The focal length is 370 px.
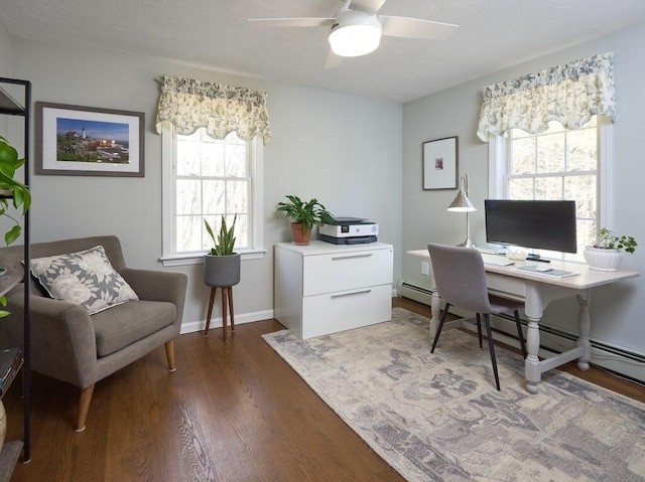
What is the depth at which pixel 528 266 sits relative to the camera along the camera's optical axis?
2.44m

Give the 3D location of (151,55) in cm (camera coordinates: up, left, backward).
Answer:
(143, 131, -286)

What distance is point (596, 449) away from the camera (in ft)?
5.64

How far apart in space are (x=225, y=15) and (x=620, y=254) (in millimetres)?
2789

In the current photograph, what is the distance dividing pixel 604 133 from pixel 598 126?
0.08 metres

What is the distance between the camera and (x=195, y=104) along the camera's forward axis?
119 inches

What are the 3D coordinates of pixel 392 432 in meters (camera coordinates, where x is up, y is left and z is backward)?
(-0.95, -0.35, -1.85)

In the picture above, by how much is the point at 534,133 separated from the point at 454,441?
2.29 meters

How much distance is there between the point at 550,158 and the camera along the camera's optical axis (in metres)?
2.88

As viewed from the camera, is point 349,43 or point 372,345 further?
point 372,345

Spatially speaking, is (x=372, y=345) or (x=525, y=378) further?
(x=372, y=345)

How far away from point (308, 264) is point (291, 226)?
0.57m

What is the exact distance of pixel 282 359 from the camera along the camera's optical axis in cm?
267

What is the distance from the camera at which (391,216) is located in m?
4.27

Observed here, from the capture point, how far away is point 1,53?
2.32 m

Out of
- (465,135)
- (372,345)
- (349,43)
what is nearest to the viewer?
(349,43)

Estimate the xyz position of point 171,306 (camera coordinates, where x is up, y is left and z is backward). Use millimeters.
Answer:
(-422, 970, -2395)

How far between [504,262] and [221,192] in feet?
7.74

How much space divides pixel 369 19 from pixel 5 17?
7.31ft

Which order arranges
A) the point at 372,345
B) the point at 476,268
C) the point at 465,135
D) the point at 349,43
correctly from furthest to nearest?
the point at 465,135, the point at 372,345, the point at 476,268, the point at 349,43

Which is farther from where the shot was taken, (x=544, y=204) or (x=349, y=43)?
(x=544, y=204)

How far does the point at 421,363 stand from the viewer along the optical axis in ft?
8.55

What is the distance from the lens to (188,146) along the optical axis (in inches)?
124
